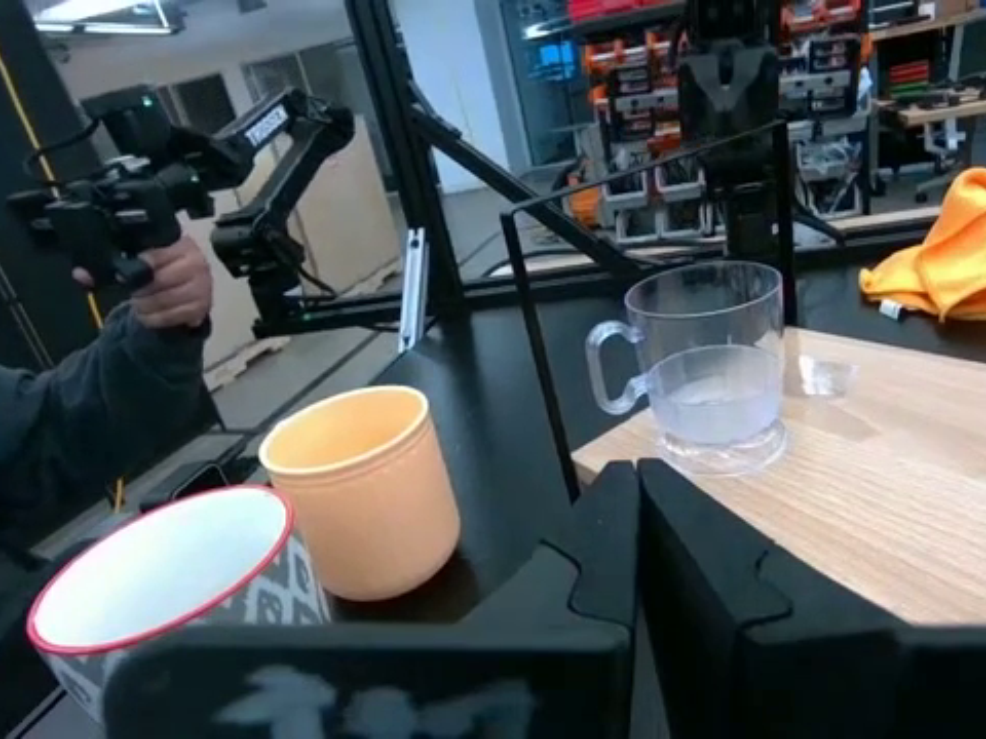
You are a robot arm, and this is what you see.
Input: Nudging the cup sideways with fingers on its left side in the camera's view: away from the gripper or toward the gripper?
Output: toward the gripper
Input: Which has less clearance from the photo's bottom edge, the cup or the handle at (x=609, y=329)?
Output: the cup
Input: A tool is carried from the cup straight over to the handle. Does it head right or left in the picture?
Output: right
